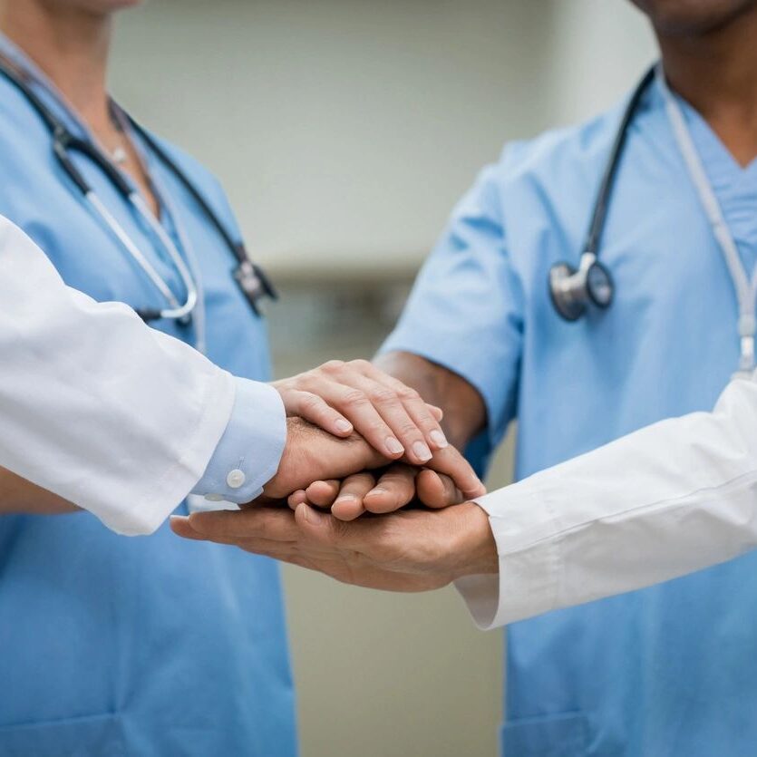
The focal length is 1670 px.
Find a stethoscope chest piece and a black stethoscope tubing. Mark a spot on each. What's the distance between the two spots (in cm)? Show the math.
Stethoscope chest piece: pixel (580, 286), depth ≈ 125.3 cm
Black stethoscope tubing: pixel (589, 266), depth ≈ 125.6 cm
Difference across the image ≈ 1.7 cm
Depth difference = 125.6 − 125.3 = 0.3 cm
Total distance = √(difference across the image² + depth difference²) = √(1.7² + 0.3²) = 1.7 cm
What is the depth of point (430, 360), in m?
1.321
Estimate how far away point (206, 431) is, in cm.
102.4
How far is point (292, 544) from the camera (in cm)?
110.4
